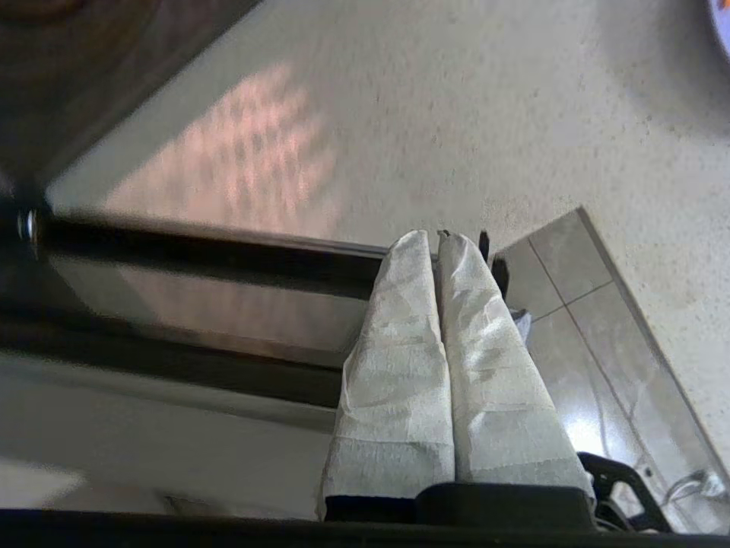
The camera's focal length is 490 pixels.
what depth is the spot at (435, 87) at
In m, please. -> 0.334
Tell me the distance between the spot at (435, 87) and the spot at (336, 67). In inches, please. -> 2.8
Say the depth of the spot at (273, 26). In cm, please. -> 34.2
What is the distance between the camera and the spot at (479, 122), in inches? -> 13.3
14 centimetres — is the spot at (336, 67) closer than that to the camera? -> no
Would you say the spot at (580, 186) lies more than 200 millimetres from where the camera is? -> yes
